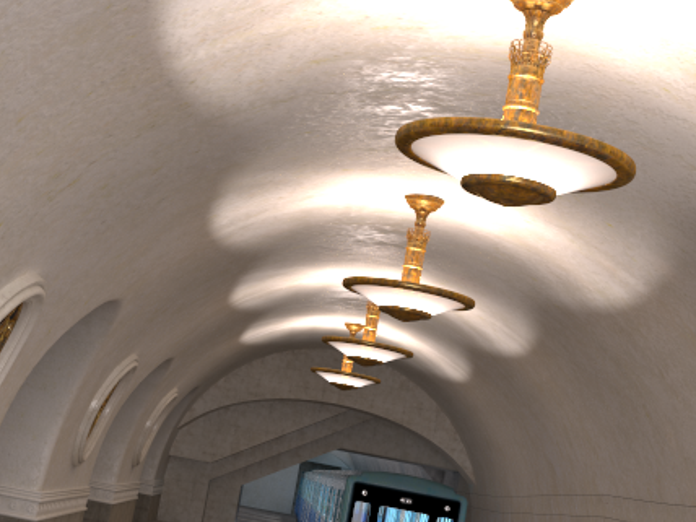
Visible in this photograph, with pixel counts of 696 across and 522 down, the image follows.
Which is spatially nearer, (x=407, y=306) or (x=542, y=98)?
(x=542, y=98)

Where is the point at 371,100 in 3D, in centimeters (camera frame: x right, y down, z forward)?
(13, -91, 821)

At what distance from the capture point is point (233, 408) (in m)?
25.9

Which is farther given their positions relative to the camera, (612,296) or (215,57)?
(612,296)

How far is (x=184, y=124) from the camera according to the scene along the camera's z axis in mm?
7600

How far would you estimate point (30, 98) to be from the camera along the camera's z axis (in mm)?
5782

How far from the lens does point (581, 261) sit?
11073 millimetres

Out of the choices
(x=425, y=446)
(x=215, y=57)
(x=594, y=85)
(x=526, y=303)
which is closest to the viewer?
(x=215, y=57)

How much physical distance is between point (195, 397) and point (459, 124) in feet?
62.5

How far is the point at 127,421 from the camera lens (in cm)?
1830

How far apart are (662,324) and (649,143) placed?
10.4 feet

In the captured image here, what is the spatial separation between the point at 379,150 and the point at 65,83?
384cm

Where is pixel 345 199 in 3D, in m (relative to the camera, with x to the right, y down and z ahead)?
(-0.02, -0.48, 11.22)

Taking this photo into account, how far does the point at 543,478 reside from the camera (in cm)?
1860

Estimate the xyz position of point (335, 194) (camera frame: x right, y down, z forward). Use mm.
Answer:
(-96, -506, 10965)

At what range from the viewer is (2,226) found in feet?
22.9

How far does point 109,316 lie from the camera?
38.5ft

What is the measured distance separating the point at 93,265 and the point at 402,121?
7.51 ft

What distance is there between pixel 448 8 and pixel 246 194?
382 cm

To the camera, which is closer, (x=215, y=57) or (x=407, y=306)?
(x=215, y=57)

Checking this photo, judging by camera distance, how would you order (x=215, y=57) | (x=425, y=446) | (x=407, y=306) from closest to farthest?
(x=215, y=57) < (x=407, y=306) < (x=425, y=446)

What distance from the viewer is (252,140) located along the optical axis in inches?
339

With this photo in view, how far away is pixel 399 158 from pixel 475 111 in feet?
4.79
